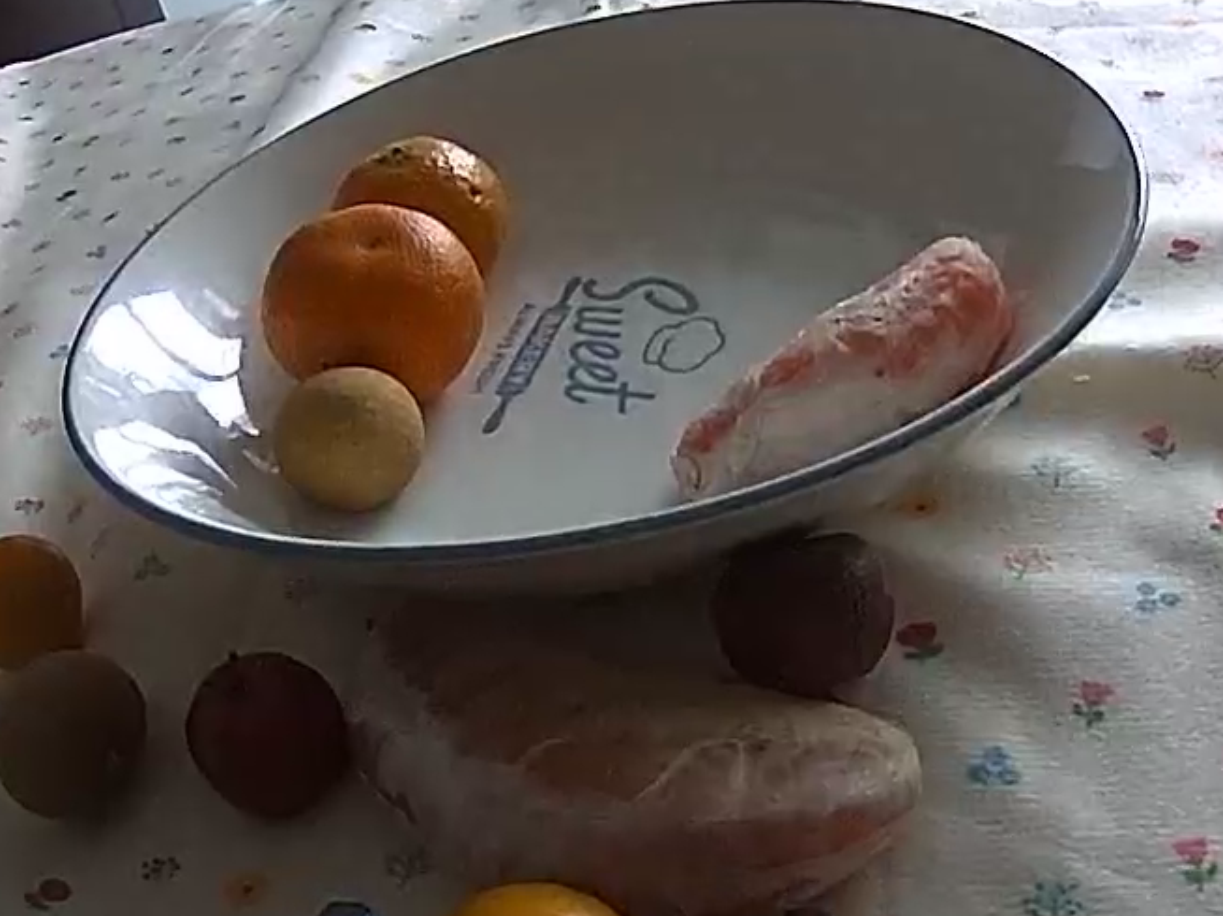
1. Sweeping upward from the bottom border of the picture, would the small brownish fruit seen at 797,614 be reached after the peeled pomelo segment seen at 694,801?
Yes.
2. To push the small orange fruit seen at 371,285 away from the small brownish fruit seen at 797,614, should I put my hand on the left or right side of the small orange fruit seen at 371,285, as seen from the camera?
Right.
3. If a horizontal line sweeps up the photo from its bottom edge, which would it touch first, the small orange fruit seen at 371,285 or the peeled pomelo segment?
The peeled pomelo segment.
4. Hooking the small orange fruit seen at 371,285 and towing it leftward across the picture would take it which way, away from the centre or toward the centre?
Away from the centre.
